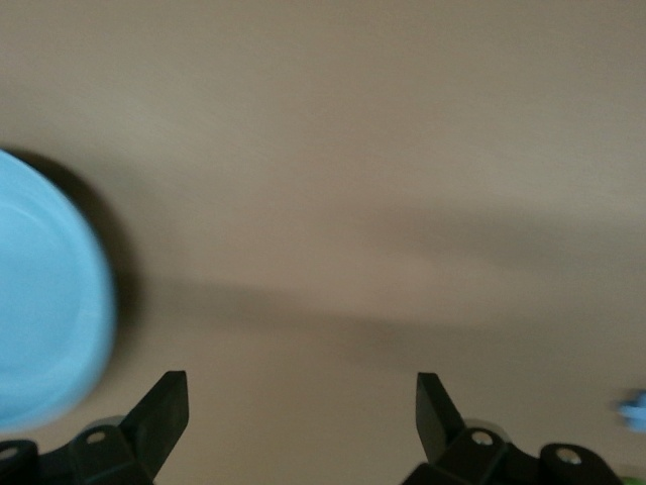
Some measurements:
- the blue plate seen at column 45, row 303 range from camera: 27.5 cm
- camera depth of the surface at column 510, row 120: 24.8 cm
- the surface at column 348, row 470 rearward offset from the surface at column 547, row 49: 5.3 cm
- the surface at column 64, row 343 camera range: 27.8 cm
